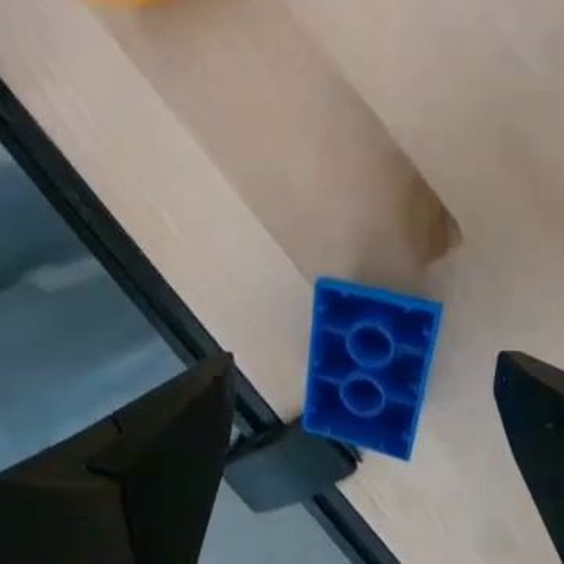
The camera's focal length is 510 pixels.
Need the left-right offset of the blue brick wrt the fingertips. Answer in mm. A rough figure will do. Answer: Relative to the jaws, the side-to-side position of the blue brick is 4 mm to the right.
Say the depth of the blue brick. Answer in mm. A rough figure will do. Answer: Along the camera's viewing axis, the blue brick is 130 mm out.
